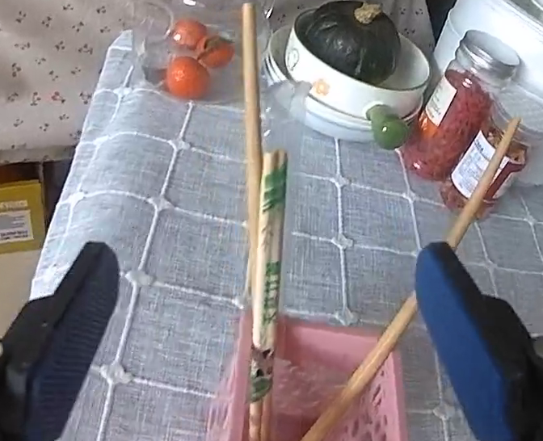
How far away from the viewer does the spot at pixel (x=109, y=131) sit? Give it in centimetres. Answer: Around 41 centimetres.
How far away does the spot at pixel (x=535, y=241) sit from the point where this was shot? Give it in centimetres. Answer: 45 centimetres or so.
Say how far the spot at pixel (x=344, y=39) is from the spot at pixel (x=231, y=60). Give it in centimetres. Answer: The distance is about 13 centimetres.
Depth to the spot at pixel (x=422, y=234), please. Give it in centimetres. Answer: About 42 centimetres.
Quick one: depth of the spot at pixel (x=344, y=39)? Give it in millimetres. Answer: It's 428 millimetres away.
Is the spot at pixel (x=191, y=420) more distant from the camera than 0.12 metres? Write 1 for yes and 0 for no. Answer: 1
